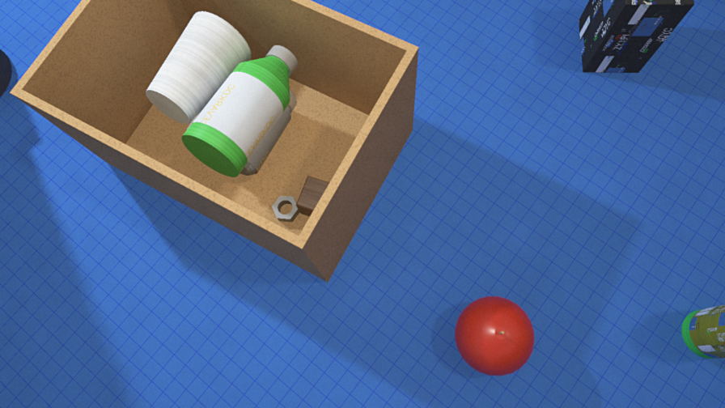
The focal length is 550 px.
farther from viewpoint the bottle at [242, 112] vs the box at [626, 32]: box
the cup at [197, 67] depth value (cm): 51.0
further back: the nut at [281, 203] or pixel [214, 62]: nut at [281, 203]
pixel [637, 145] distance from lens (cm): 61.2
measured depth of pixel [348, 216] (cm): 52.6
